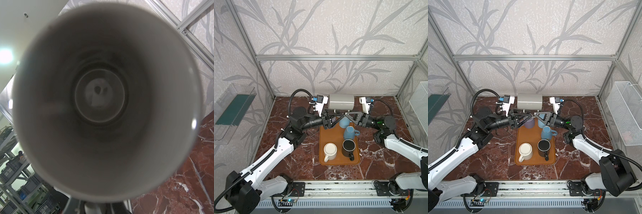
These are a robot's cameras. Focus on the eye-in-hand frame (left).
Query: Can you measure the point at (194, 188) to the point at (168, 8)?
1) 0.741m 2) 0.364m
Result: 1
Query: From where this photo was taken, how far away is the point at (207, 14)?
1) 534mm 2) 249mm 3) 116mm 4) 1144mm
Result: 1
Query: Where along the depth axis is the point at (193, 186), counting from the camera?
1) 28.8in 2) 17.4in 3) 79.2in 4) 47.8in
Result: 2
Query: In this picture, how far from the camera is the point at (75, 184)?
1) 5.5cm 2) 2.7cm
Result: 1
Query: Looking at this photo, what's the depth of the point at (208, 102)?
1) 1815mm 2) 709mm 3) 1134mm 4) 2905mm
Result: 2
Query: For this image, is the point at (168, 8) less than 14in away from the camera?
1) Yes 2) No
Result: 2
